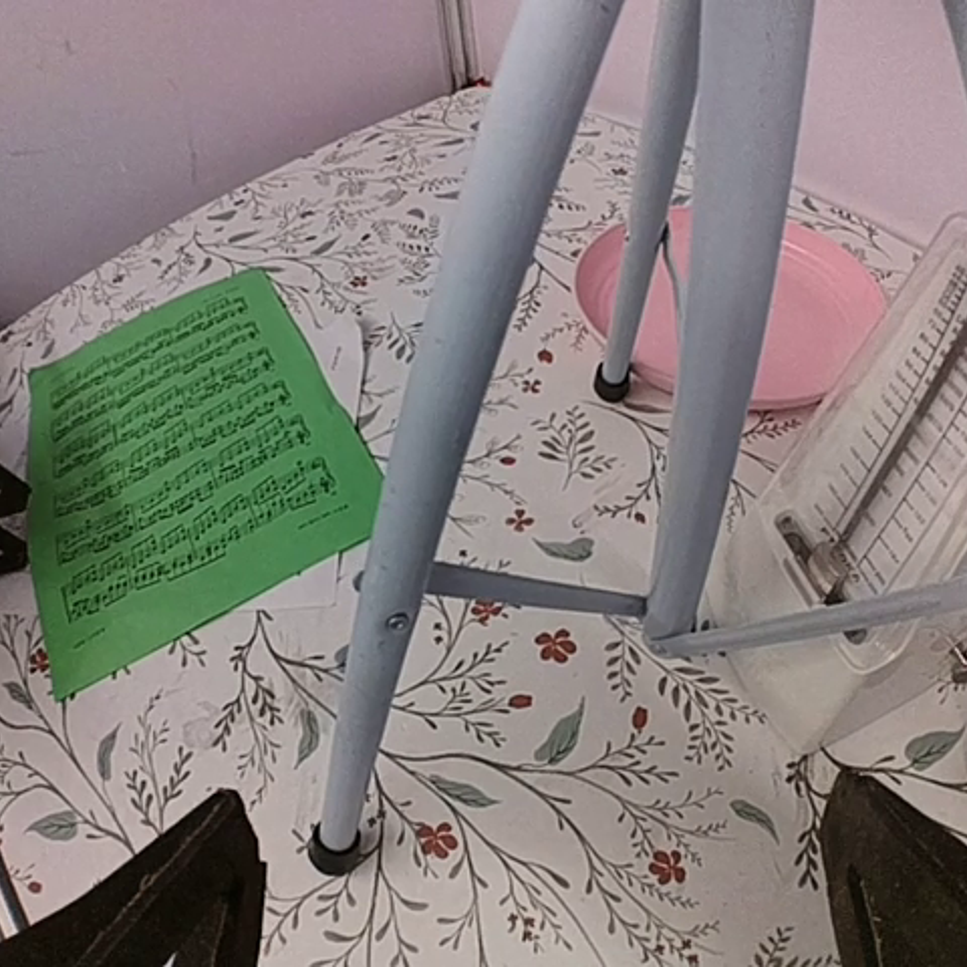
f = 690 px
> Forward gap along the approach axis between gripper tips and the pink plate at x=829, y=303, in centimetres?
34.9 cm
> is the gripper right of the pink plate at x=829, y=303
nope
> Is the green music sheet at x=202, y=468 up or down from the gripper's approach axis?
down
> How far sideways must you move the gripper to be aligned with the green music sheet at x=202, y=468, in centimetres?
left 19.1 cm
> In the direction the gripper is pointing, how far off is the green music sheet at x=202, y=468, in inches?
10.7 in
